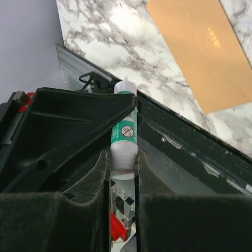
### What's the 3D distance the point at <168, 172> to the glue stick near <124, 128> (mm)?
430 mm.

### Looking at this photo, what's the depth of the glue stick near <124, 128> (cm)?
15.9 cm.

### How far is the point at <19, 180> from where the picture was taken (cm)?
12.8 cm.

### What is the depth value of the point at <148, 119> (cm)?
50.7 cm.

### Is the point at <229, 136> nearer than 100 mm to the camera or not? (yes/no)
No.

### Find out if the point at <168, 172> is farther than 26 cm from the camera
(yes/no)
Yes.

